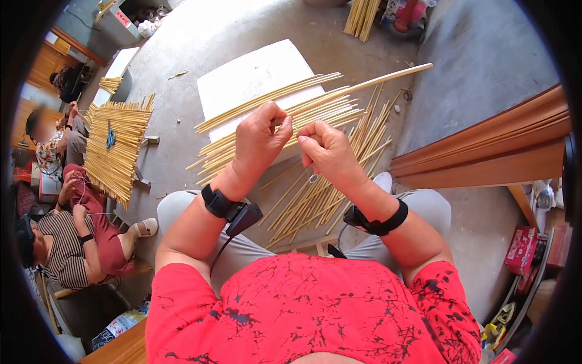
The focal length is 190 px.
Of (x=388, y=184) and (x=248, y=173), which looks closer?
(x=248, y=173)

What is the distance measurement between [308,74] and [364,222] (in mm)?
516

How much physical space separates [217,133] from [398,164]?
0.720 metres

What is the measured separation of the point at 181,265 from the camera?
9.07 inches

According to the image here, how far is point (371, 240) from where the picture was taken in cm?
41.4

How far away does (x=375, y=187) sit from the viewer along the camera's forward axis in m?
0.249

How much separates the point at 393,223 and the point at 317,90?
484mm

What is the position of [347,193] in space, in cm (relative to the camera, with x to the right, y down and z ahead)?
(7.9, 2.0, 26.0)

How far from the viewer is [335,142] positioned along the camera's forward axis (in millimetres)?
245

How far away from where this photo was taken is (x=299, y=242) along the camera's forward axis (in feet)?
2.480

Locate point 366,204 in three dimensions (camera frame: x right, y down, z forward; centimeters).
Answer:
(10.6, 3.5, 25.2)

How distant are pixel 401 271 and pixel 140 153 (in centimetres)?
128.5

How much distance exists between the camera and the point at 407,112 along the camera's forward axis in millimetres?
780

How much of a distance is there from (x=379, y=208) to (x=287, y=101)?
0.452 meters

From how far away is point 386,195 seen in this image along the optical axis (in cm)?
24.8

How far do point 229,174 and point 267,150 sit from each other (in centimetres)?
6.9

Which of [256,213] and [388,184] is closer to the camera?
[256,213]

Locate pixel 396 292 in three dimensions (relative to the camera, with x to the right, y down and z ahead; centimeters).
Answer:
(14.2, 15.3, 19.0)

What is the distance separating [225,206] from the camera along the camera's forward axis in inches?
11.02

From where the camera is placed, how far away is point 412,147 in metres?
0.620
